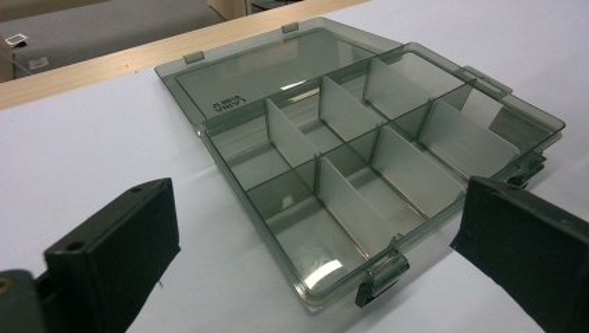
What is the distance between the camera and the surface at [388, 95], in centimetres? 24.4 centimetres or so.
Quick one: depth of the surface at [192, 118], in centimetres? Looks like 23.4 centimetres.
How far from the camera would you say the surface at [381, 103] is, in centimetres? Around 25.4 centimetres.
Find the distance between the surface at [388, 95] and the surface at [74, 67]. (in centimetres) Around 35.9 centimetres, point to point.
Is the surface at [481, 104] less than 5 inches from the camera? No.
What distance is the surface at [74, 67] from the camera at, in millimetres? I'd estimate 354 millimetres.
